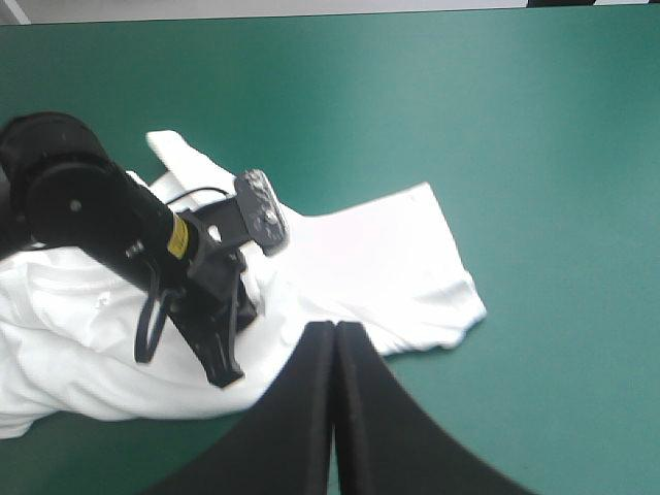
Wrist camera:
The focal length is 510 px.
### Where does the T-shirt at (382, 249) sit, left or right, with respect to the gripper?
Right.

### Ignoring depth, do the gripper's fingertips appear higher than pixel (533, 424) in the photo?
Yes.

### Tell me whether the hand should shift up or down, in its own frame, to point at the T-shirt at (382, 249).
Down.

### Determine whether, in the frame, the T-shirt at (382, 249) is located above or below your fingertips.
Above.

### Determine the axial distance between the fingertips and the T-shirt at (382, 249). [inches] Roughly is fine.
Approximately 14 inches.

